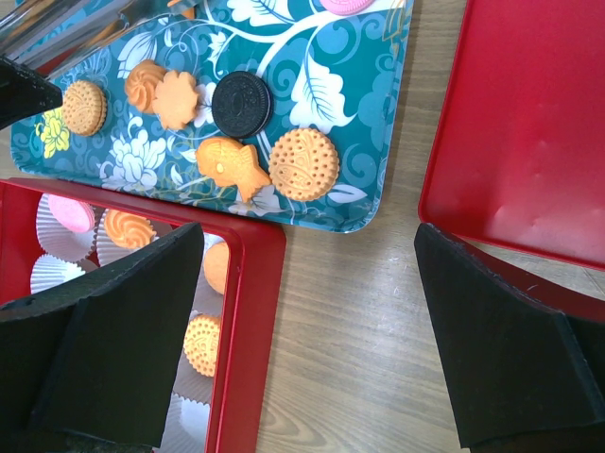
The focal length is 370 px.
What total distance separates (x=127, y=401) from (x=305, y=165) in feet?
0.576

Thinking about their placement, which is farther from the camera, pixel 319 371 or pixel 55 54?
pixel 319 371

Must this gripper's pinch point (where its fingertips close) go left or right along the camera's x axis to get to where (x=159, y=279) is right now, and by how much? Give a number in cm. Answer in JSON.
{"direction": "left", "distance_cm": 4.4}

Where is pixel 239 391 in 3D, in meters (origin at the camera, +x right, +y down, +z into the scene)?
(-0.044, 0.107, 0.243)

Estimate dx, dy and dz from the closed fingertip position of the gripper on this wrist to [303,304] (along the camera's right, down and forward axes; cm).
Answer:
(-0.1, 3.7, 11.5)

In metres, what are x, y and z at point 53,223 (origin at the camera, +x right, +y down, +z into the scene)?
(-0.235, -0.005, 0.339)

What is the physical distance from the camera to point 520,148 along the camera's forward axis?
0.203 m

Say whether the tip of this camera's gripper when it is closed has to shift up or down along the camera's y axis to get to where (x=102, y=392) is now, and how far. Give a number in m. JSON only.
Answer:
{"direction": "down", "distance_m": 0.020}

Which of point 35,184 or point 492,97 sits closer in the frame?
point 492,97

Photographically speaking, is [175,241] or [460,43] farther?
[460,43]

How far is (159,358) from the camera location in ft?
0.371

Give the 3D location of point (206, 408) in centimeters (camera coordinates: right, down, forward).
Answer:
(-8.1, 14.5, 29.6)

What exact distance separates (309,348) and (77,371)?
0.205 meters

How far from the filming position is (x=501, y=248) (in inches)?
8.28

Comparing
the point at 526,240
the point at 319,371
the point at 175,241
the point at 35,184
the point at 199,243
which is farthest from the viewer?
the point at 35,184

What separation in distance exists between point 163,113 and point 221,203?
0.277 ft

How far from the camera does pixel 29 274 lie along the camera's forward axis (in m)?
0.343

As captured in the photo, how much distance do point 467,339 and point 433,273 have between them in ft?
0.111

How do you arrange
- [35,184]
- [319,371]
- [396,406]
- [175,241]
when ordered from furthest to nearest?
[35,184] > [319,371] > [396,406] > [175,241]

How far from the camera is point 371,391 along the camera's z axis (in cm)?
24.8

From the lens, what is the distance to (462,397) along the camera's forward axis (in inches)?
4.32

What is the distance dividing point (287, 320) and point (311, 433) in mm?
85

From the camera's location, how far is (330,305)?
256 millimetres

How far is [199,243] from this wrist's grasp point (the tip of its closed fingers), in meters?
0.045

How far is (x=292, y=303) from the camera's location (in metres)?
0.268

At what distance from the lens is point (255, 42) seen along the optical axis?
0.858ft

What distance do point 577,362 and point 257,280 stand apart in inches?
7.51
